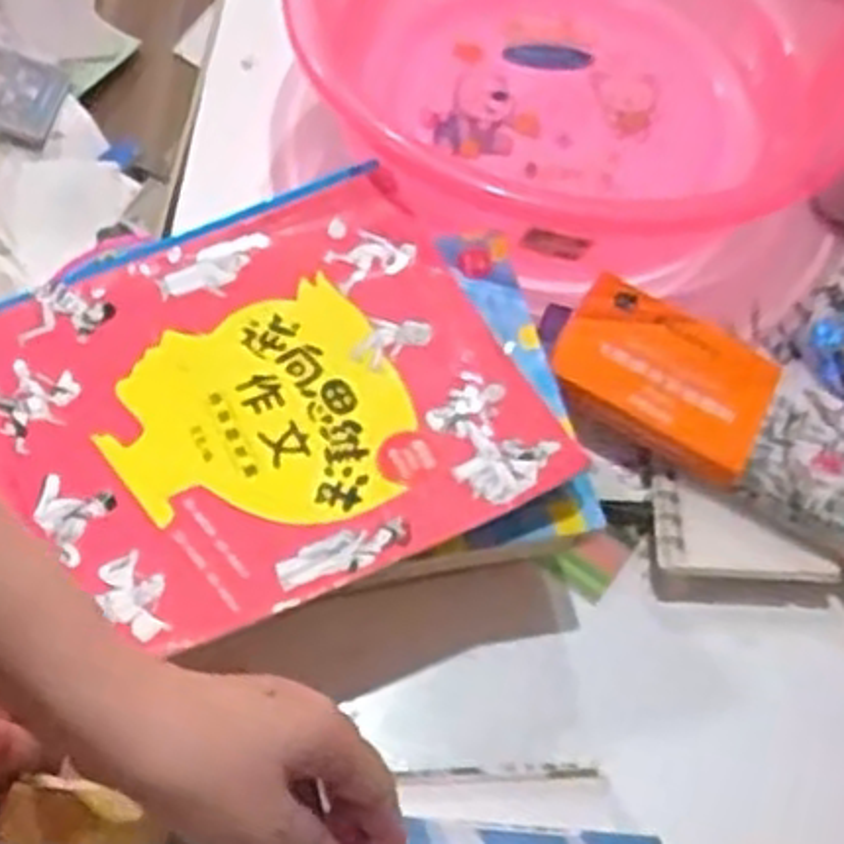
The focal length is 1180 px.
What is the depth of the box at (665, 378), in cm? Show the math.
Edges: (563, 325), (759, 434)
Real size ≈ 12.2 cm
Size in the image = √((759 − 563)² + (434 − 325)²) = 224 px
Depth = focal length × real size ÷ size in the image = 1180 × 12.2 ÷ 224 = 64.3 cm
